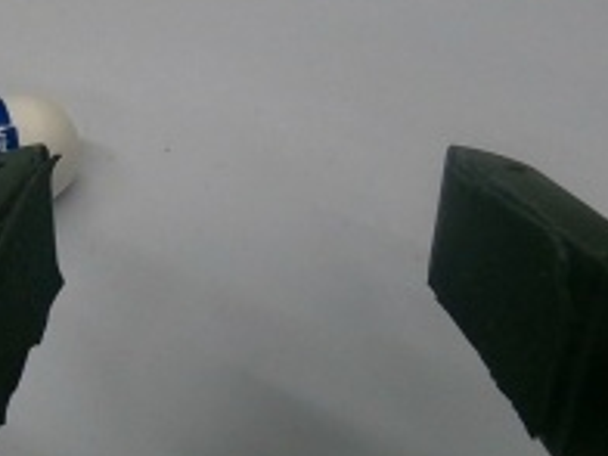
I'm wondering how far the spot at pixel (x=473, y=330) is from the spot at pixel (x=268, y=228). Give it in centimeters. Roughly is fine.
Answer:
7
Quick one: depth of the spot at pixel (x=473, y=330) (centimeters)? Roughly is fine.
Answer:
10
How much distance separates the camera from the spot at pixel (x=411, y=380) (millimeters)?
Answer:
139
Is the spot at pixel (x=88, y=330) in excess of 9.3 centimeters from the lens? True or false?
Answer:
True.
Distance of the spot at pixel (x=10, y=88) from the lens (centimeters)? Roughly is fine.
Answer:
17
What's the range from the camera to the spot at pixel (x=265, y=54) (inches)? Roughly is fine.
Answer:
7
